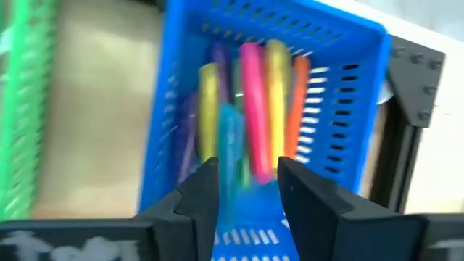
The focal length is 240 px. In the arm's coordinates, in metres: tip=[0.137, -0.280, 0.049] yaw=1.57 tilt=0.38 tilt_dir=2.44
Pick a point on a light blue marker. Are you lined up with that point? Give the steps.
Light blue marker: pixel (231, 145)
Spot straight below the gripper: (239, 159)
Gap right in the picture ≈ -0.004 m
Gap up in the picture ≈ 0.008 m
Picture right, in the arm's axes = (cos(yaw), sin(yaw)) = (cos(1.57), sin(1.57)) = (0.001, 1.000)
Picture up, in the arm's axes = (-sin(yaw), cos(yaw)) = (-1.000, 0.001)
Move = gap right · picture right + gap up · picture up = -0.004 · (0.001, 1.000) + 0.008 · (-1.000, 0.001) = (-0.008, -0.004) m
New position = tip + move = (0.137, -0.280) + (-0.008, -0.004) = (0.129, -0.284) m
Distance to move = √((-0.008)² + (-0.004)²) = 0.009 m
Lined up (within 0.02 m)? 0.009 < 0.02, so yes
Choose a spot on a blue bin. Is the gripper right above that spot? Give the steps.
Blue bin: pixel (270, 101)
Spot straight below the gripper: (239, 159)
Gap right in the picture ≈ 0.023 m
Gap up in the picture ≈ 0.033 m
Picture right, in the arm's axes = (cos(yaw), sin(yaw)) = (cos(1.57), sin(1.57)) = (0.001, 1.000)
Picture up, in the arm's axes = (-sin(yaw), cos(yaw)) = (-1.000, 0.001)
Move = gap right · picture right + gap up · picture up = 0.023 · (0.001, 1.000) + 0.033 · (-1.000, 0.001) = (-0.033, 0.023) m
New position = tip + move = (0.137, -0.280) + (-0.033, 0.023) = (0.104, -0.257) m
Distance to move = √((-0.033)² + 0.023²) = 0.040 m
Lined up (within 0.02 m)? 0.040 ≥ 0.02, so no
